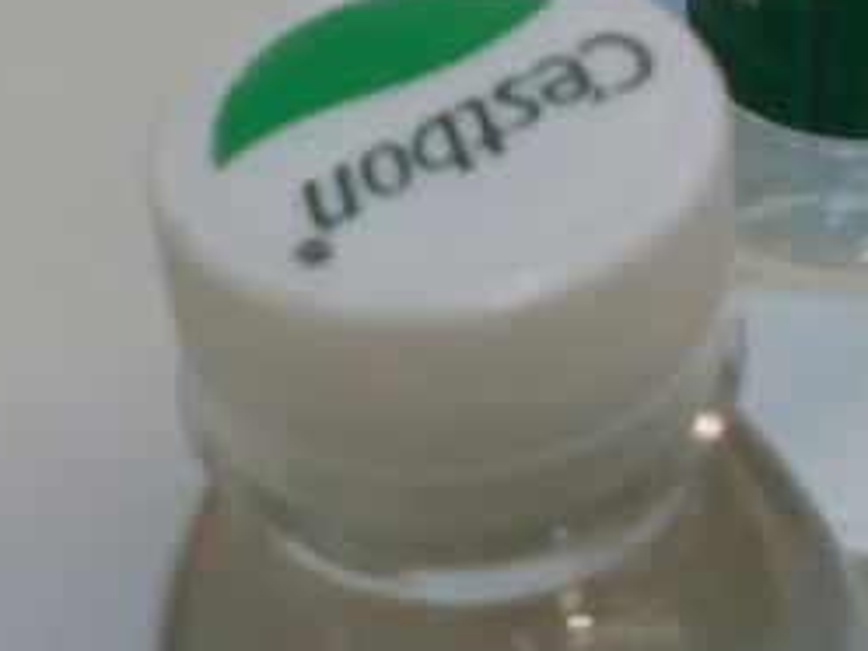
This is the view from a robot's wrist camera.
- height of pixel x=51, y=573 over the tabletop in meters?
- 0.000m
